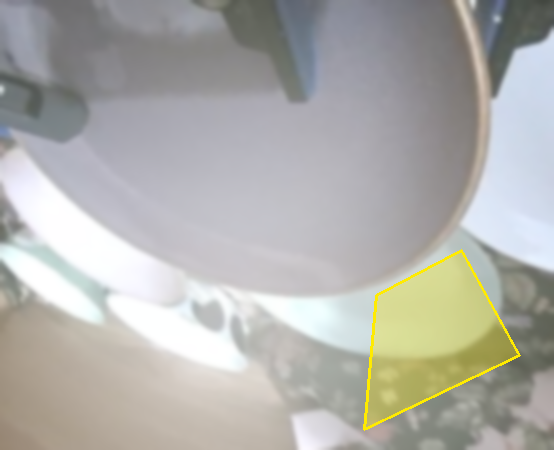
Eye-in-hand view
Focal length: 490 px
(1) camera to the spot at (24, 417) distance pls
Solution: around 48.7 centimeters
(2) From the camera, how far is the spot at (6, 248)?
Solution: around 48.3 centimeters
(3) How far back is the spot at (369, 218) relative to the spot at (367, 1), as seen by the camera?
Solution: around 4.7 centimeters
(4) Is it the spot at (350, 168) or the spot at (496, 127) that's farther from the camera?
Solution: the spot at (496, 127)
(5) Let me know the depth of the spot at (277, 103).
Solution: around 15.0 centimeters
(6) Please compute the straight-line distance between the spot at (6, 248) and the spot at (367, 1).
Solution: around 50.6 centimeters
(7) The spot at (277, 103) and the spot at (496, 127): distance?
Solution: around 10.3 centimeters
